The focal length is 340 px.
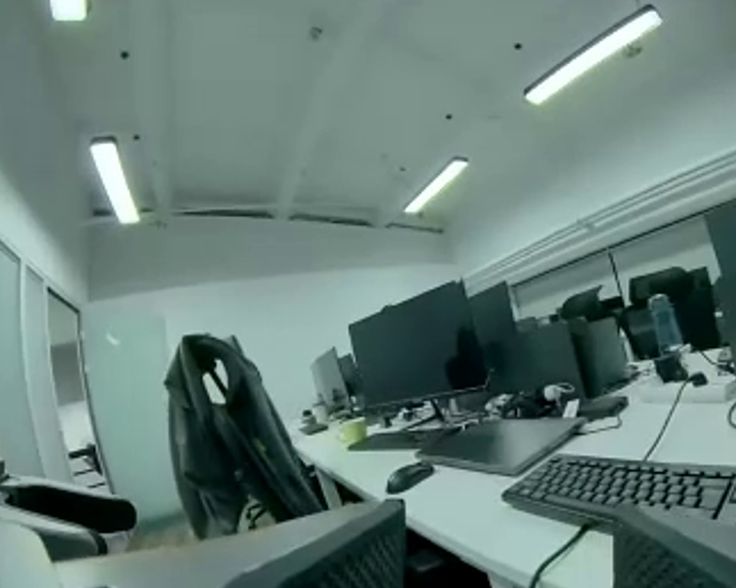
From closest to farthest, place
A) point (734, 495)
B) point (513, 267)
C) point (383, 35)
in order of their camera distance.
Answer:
1. point (734, 495)
2. point (383, 35)
3. point (513, 267)

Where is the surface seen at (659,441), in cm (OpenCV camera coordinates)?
(46.1, 24.2, 39.1)

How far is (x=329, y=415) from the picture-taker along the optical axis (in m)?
2.364

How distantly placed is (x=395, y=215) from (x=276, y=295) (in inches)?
72.57

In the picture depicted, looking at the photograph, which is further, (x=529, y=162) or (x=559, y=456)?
(x=529, y=162)

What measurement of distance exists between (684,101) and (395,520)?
373.7 centimetres

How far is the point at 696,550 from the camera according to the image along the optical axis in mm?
37

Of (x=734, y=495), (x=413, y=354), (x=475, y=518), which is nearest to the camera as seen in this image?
(x=734, y=495)

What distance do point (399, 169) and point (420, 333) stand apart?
11.330 ft

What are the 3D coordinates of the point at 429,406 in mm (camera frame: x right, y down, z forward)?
(256, 503, 1482)

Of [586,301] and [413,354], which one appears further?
[586,301]

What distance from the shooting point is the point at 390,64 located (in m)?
2.737

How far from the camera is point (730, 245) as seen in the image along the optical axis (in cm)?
52.7

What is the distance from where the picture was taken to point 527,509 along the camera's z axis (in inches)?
14.43

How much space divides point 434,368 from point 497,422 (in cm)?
32.6

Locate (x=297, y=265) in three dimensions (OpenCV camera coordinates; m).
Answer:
(-0.862, -0.346, 4.431)

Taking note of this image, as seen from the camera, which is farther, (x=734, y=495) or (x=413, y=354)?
(x=413, y=354)

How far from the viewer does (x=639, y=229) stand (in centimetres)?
271.0

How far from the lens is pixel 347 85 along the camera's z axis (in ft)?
9.575

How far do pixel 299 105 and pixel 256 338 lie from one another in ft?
7.802

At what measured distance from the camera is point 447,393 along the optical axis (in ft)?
3.492

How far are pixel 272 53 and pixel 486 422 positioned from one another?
2964 mm

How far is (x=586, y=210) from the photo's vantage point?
10.206 feet
